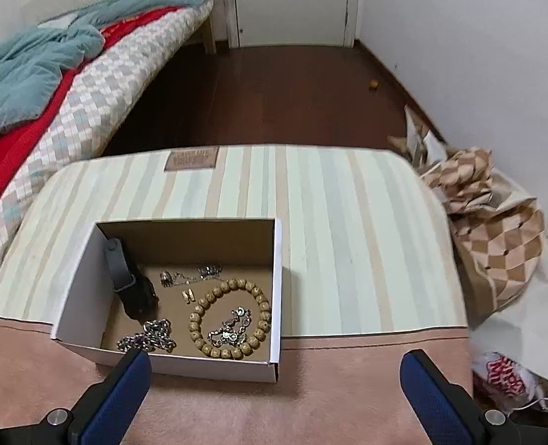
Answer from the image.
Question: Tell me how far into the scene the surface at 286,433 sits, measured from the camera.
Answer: The camera is 203 millimetres from the surface at 286,433.

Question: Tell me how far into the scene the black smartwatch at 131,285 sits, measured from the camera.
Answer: The camera is 246 millimetres from the black smartwatch at 131,285.

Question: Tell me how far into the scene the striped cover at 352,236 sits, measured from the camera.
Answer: The camera is 330 millimetres from the striped cover at 352,236.

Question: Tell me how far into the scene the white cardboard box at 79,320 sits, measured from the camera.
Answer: The camera is 221 millimetres from the white cardboard box at 79,320.

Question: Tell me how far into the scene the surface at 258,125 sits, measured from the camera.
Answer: The camera is 1304 millimetres from the surface at 258,125.

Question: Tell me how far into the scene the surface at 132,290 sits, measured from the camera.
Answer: The camera is 247 millimetres from the surface at 132,290.

